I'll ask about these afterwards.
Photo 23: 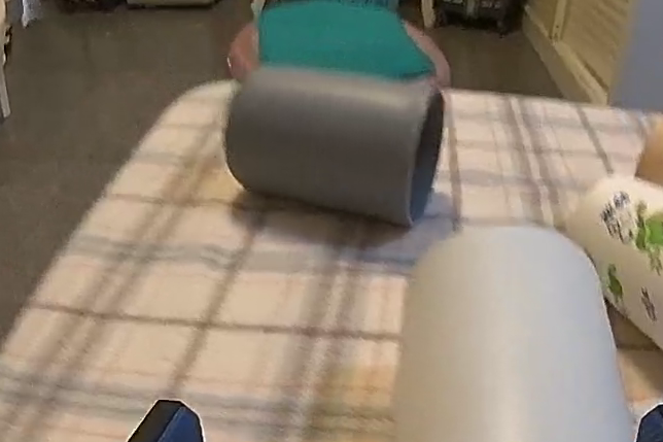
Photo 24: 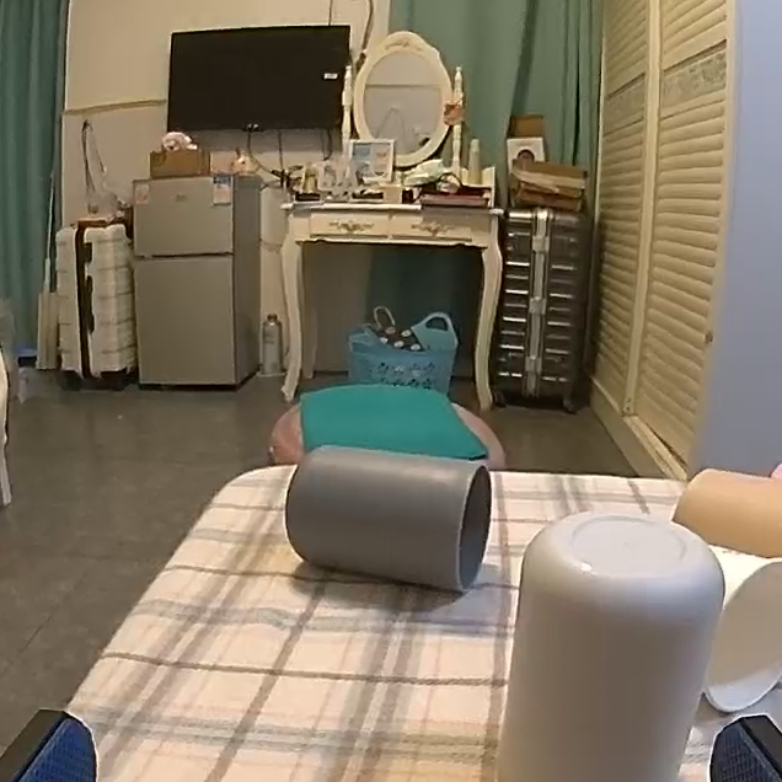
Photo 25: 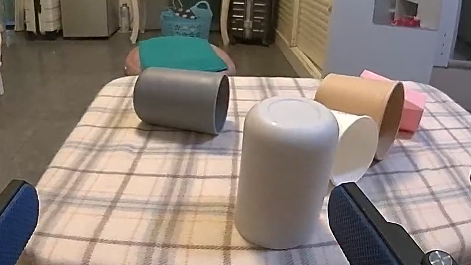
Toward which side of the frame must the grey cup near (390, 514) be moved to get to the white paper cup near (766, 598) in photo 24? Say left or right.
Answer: right
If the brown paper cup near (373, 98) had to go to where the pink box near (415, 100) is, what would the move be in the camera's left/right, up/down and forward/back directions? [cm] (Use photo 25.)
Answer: right: 9.8, down: 0.7, forward: 5.4
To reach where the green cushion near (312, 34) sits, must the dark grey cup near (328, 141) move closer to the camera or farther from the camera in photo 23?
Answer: farther
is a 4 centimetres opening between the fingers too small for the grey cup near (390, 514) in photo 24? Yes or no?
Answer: yes
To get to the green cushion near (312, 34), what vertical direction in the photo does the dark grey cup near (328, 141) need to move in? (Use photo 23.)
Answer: up
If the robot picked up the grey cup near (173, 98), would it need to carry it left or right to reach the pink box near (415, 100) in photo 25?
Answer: right
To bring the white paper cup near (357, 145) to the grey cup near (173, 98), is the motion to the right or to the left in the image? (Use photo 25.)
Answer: left
